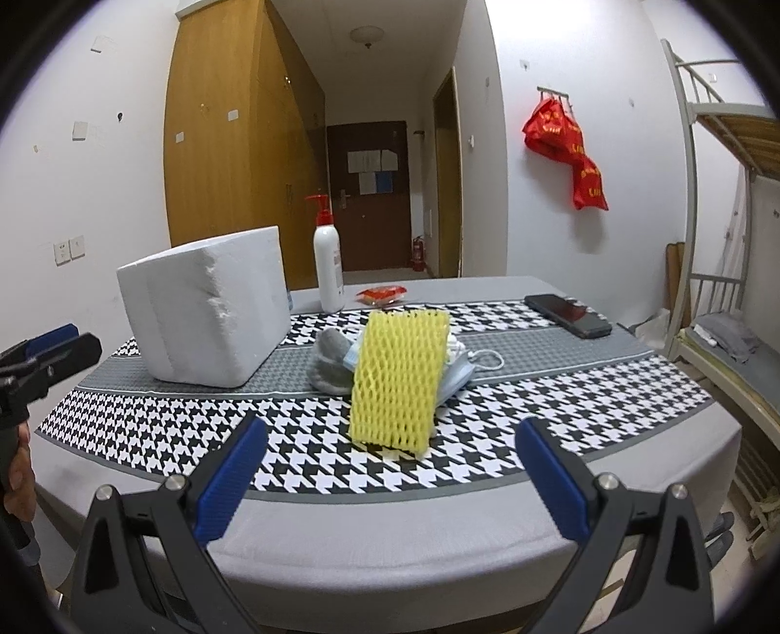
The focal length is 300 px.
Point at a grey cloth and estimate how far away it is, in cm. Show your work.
Pixel: (326, 373)
Opposite edges: (329, 328), (329, 394)
Size in the image = 394 − 328 = 66 px
Actual size ≈ 6.5 cm
Distance = focal length × actual size / size in the image = 300 × 6.5 / 66 = 29.5 cm
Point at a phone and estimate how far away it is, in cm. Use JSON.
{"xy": [570, 315], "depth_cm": 41.1}
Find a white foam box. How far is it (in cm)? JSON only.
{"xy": [207, 309], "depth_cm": 26.0}
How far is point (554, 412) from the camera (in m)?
0.239
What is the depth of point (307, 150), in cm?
238.4
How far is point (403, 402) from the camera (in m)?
0.220
